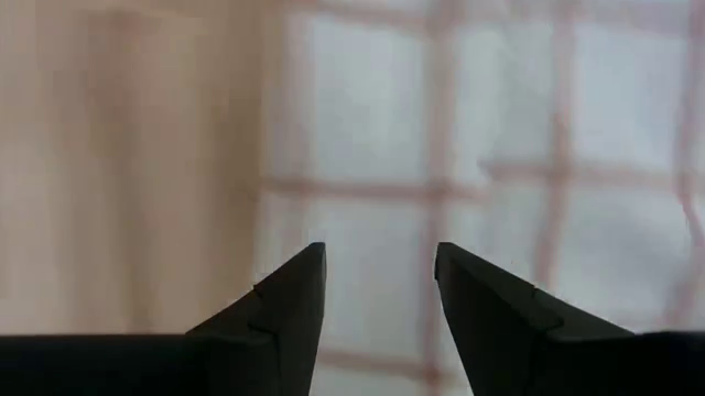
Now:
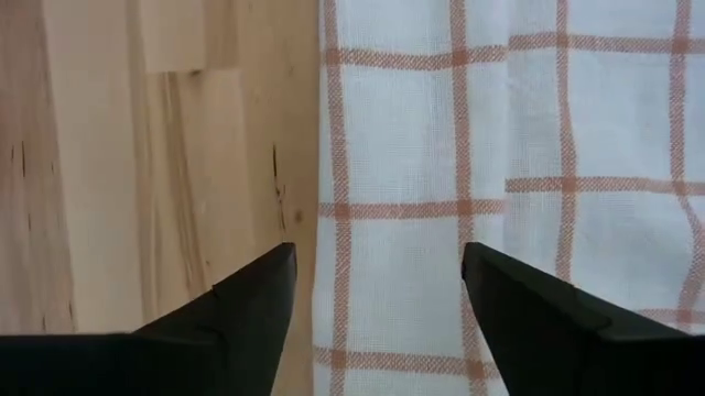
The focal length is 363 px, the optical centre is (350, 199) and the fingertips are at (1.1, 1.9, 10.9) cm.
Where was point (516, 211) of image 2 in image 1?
[495, 197]
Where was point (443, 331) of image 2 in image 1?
[404, 332]
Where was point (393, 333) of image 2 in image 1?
[350, 332]
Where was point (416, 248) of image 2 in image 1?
[378, 237]
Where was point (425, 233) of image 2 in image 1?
[389, 221]
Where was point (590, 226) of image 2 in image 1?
[580, 214]
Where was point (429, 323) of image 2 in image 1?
[387, 323]
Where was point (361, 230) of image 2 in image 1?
[317, 214]
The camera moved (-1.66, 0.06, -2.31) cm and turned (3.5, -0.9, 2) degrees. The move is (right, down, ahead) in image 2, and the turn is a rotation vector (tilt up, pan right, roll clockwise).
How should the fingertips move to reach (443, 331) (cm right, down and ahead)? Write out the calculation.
Same point in image 1: (404, 332)
Lens distortion: small
Without the rotation = (404, 332) rotated by (-3.5, 0.9, -2) degrees = (416, 356)
Parallax in x = 416 − 443 = -27 px
Pixels from centre = 416 − 350 = 66 px
Depth = (focal length × move right − pixels from centre × move ahead) / parallax = (363 × (-1.66) − 66 × (-2.31)) / (-27) = (-602.58 − (-152.46)) / (-27) = -450.12 / (-27) = 16.7 cm
Right of the camera = (x − centre x) × depth / focal length = (443 − 350) × 16.7 / 363 = 4.3 cm
Down from the camera = (y − centre y) × depth / focal length = (331 − 199) × 16.7 / 363 = 6.1 cm
From the fingertips = (right, down, depth) − fingertips = (4.3, 6.1, 16.7) − (1.1, 1.9, 10.9) = (3.2, 4.2, 5.8) cm
If I closed now, would that point be between the fingertips? no
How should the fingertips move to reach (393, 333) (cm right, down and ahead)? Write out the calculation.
Same point in image 1: (350, 332)
Lens distortion: small
Without the rotation = (350, 332) rotated by (-3.5, 0.9, -2) degrees = (361, 358)
Parallax in x = 361 − 393 = -32 px
Pixels from centre = 361 − 350 = 11 px
Depth = (focal length × move right − pixels from centre × move ahead) / parallax = (363 × (-1.66) − 11 × (-2.31)) / (-32) = (-602.58 − (-25.41)) / (-32) = -577.17 / (-32) = 18.0 cm
Right of the camera = (x − centre x) × depth / focal length = (393 − 350) × 18.0 / 363 = 2.1 cm
Down from the camera = (y − centre y) × depth / focal length = (333 − 199) × 18.0 / 363 = 6.6 cm
From the fingertips = (right, down, depth) − fingertips = (2.1, 6.6, 18.0) − (1.1, 1.9, 10.9) = (1.0, 4.7, 7.1) cm
If I closed now, would that point be between the fingertips? no
